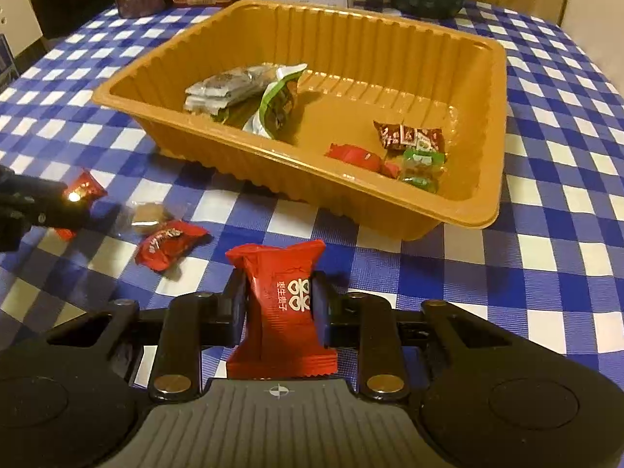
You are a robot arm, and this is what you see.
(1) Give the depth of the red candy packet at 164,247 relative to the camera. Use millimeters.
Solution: about 207mm
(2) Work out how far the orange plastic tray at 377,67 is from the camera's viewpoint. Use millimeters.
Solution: about 315mm
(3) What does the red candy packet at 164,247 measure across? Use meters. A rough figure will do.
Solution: about 0.02m
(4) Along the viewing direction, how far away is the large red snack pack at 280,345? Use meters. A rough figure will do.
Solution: about 0.13m
